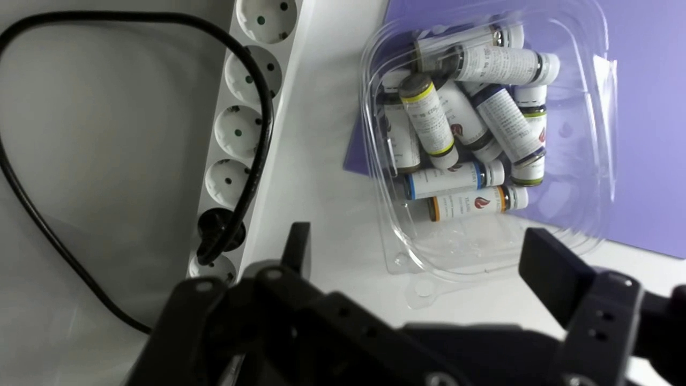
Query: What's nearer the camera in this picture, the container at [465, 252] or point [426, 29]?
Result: The closer one is point [426, 29].
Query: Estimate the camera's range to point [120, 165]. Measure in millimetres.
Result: 350 millimetres or so.
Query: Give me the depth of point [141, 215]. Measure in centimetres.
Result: It's about 36.8 centimetres away.
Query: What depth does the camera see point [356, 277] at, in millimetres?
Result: The depth is 382 millimetres.
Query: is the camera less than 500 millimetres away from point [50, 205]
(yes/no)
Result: yes
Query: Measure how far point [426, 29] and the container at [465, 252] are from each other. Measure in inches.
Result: Somewhere around 7.8 inches.
